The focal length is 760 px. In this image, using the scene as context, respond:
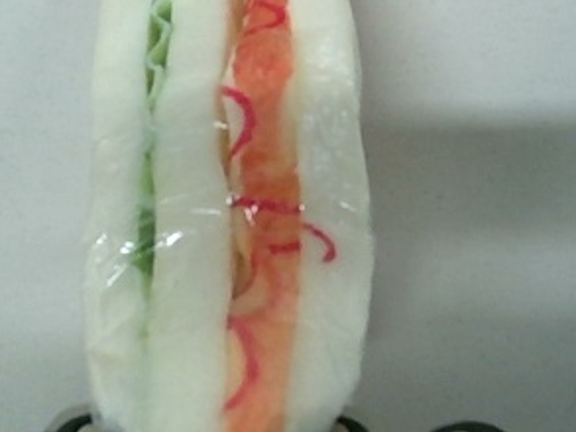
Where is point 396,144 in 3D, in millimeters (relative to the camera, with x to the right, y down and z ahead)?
(30, -20, 208)

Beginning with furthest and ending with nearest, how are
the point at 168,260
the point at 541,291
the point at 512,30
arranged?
the point at 541,291, the point at 512,30, the point at 168,260

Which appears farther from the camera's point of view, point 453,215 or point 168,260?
point 453,215

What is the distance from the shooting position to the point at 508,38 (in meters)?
0.197

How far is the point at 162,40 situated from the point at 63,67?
0.282 feet

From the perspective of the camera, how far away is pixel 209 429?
0.356 ft

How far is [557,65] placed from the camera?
0.198 m

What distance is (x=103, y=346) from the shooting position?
118 mm

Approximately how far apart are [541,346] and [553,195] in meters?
0.045

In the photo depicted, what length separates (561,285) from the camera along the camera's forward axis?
0.707 ft

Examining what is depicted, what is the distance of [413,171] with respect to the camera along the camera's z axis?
0.210 metres

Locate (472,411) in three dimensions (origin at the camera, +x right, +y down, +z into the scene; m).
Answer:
(0.054, 0.056, 0.230)

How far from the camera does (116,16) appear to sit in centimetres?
14.0

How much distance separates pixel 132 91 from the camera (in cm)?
13.2

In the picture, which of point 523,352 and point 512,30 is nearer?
point 512,30

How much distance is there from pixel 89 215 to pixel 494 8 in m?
0.123

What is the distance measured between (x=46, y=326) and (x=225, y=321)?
13.7cm
